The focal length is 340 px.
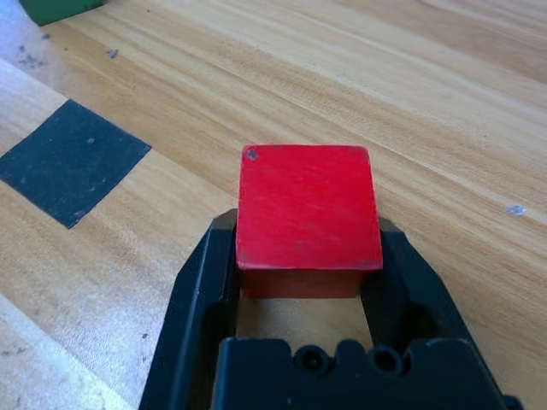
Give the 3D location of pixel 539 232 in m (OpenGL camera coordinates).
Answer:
(0.108, -0.011, -0.132)

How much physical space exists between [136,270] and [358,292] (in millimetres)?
82

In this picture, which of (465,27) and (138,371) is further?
(465,27)

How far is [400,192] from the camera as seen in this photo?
0.464 ft

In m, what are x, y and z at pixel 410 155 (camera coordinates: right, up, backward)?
(0.063, 0.021, -0.150)

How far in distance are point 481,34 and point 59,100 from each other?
22.7 cm

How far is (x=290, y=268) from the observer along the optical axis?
90mm

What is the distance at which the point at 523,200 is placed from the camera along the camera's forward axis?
0.139 meters

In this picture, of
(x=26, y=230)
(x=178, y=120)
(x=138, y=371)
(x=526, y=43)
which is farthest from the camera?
(x=526, y=43)

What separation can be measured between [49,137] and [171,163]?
62 millimetres

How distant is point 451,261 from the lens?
0.128m

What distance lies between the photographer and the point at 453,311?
7.8 centimetres

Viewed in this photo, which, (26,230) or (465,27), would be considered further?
(465,27)

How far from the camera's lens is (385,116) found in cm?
16.0

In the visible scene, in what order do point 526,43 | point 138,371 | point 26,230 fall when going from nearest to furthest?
point 138,371, point 26,230, point 526,43

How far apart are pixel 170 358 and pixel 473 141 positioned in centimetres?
15.4

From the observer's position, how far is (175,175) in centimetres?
14.7

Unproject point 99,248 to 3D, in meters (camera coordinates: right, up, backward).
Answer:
(-0.066, -0.017, -0.132)

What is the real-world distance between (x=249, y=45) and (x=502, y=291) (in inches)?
6.47

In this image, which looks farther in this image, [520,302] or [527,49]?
[527,49]

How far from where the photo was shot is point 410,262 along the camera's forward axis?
90 millimetres

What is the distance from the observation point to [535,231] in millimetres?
133

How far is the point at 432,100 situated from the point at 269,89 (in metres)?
0.080
